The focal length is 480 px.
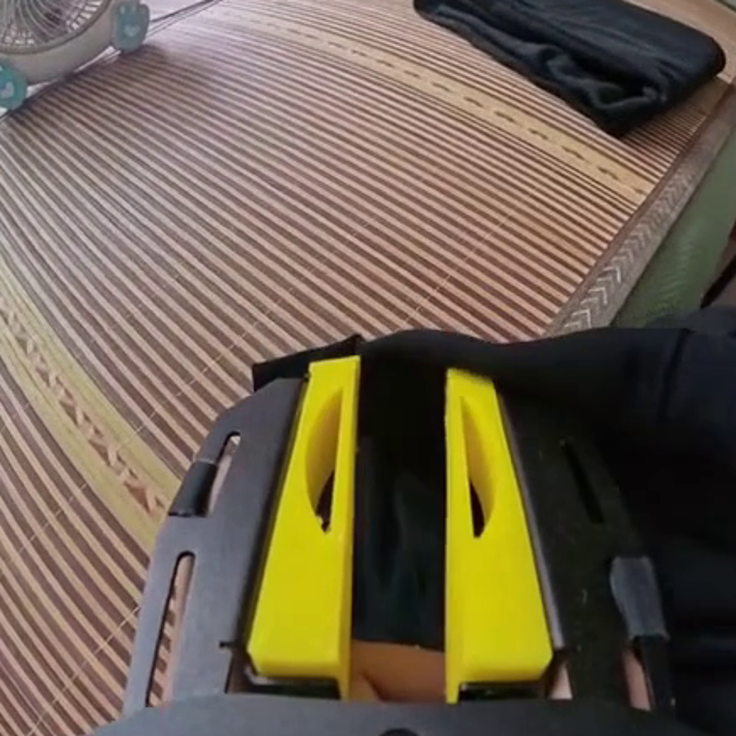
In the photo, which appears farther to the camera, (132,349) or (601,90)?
(601,90)

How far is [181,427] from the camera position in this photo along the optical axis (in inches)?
11.88

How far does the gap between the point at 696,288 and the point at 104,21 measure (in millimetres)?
851

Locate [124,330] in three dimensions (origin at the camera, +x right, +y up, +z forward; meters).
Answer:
(-0.185, 0.029, 0.337)

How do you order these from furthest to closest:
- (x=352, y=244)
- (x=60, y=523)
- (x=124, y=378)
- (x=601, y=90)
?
(x=601, y=90) → (x=352, y=244) → (x=124, y=378) → (x=60, y=523)

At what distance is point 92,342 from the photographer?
331mm

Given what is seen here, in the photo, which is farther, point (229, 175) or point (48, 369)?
point (229, 175)

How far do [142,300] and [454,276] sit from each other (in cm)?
24.4

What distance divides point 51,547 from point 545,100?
24.77 inches

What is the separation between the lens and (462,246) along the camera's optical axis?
374 millimetres

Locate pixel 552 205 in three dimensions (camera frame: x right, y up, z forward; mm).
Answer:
(164, 148, 396)

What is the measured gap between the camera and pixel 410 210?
15.50 inches

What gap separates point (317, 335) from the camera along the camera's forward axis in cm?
33.4

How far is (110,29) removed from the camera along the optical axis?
544 millimetres

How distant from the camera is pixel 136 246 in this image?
0.379 metres

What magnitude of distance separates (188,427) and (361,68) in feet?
1.532

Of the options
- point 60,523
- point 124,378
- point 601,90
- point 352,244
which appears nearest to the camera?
point 60,523

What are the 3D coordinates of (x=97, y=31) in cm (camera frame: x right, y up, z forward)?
(-40.3, 49.0, 53.3)

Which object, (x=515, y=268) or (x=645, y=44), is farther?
(x=645, y=44)

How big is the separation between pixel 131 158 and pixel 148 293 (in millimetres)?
197

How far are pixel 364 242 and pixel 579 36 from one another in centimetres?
41.2

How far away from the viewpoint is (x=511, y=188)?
1.331 feet

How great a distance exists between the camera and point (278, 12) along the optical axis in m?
0.619
